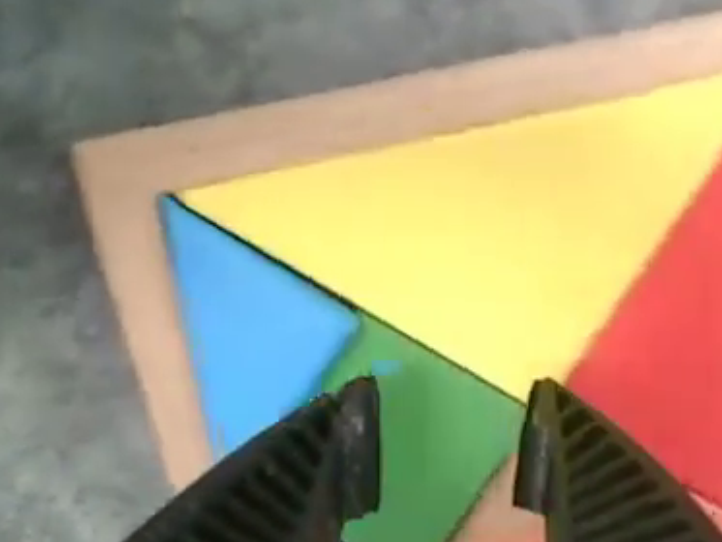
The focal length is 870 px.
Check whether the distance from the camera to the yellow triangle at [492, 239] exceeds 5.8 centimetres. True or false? True.
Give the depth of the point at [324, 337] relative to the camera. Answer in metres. Somewhere near 0.136 metres.
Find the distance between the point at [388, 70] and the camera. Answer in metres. I'd say 0.139 metres.
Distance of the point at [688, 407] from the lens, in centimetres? About 14.8 centimetres.
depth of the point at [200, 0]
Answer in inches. 5.2 inches.
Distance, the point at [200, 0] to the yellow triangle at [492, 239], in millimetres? Roughly 57 millimetres in a straight line.
